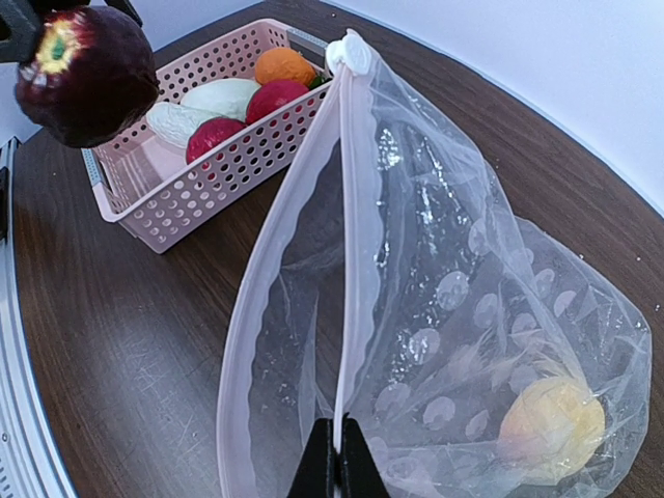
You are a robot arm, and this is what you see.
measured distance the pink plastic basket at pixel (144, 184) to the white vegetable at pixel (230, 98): 148 millimeters
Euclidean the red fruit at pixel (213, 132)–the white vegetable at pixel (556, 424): 405 millimeters
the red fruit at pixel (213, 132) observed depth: 318 millimeters
